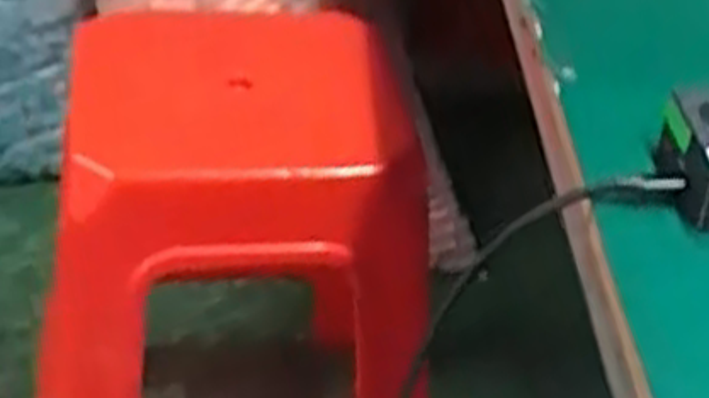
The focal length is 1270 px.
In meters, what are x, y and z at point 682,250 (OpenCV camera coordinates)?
(0.136, 0.021, 0.516)

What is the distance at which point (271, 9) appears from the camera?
1261mm

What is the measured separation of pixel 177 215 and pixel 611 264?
0.486 metres

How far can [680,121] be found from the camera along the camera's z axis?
21.25 inches

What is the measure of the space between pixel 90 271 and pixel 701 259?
0.552 meters

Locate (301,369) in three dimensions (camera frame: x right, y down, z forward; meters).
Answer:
(-0.056, 0.181, 1.347)

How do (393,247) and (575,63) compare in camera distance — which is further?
(393,247)

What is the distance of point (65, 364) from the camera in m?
1.023

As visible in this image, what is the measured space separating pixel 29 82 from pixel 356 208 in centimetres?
68.6

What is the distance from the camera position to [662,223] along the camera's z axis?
523mm

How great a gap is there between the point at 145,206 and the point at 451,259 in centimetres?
64.8

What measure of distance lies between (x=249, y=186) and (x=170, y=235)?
7.4 centimetres

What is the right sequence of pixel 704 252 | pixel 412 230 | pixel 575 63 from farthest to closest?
pixel 412 230, pixel 575 63, pixel 704 252

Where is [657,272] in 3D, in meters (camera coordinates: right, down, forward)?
(0.122, 0.030, 0.502)

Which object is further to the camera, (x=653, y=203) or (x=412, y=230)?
(x=412, y=230)

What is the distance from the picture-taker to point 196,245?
0.979 meters

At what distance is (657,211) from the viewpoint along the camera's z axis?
526 mm

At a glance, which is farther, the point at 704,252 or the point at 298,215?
the point at 298,215

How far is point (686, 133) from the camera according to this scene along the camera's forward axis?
0.539 m

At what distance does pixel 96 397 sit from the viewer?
1.042 m

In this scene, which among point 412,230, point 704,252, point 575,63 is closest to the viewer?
point 704,252

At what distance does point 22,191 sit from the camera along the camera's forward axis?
172.4 cm

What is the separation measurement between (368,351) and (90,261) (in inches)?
9.90
